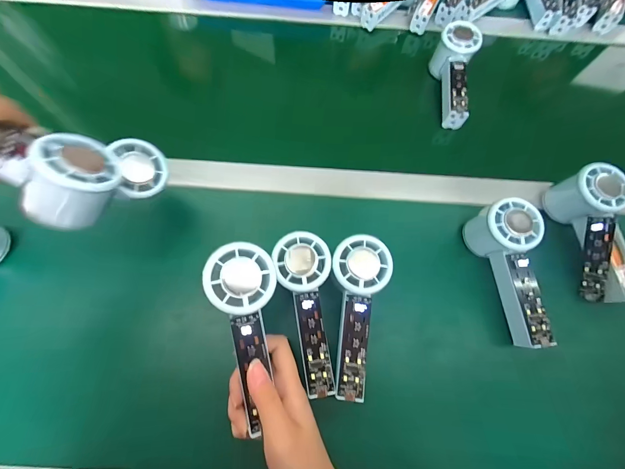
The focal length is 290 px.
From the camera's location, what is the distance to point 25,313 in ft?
1.14

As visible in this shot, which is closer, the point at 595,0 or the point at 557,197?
the point at 557,197

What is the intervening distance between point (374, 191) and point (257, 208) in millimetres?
182

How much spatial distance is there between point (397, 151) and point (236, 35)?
0.44 meters

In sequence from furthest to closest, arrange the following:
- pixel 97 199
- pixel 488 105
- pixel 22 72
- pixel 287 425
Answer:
pixel 488 105 > pixel 22 72 > pixel 97 199 > pixel 287 425

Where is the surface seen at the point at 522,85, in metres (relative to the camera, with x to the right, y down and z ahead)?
(0.630, -0.446, 0.866)

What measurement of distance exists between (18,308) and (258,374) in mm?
330

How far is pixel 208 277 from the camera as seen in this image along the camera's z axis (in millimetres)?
228

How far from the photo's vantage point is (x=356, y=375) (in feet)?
0.88

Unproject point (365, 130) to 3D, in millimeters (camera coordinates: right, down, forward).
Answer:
(124, -242, 673)

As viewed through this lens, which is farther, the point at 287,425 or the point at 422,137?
the point at 422,137

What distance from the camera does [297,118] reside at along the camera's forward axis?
747mm

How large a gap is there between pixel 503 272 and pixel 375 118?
1.510 ft

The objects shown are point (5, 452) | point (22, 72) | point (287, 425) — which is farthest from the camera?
point (22, 72)

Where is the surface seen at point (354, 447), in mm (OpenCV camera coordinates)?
(80, 405, 550)

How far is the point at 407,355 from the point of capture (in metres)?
0.52

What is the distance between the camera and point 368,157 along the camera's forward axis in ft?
2.23

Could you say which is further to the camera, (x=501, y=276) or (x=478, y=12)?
(x=478, y=12)

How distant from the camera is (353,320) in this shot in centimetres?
28.1

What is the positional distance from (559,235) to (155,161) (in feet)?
1.59

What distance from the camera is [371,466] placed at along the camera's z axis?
20.48 inches

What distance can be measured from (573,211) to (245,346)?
39.7 centimetres

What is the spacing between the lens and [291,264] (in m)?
0.28
